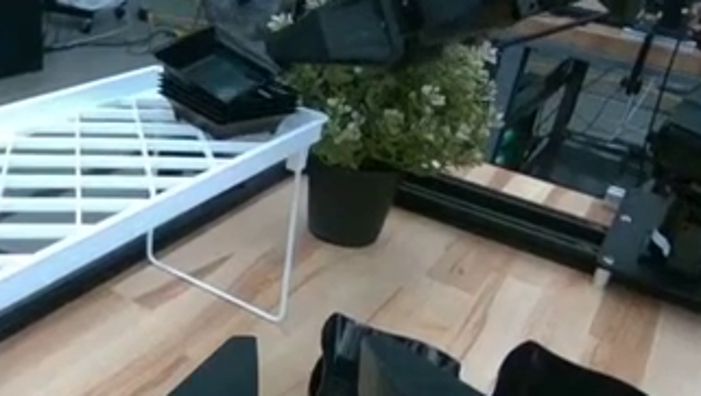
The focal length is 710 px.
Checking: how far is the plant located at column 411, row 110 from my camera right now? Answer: 50.5 cm
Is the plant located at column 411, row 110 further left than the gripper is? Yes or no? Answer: no
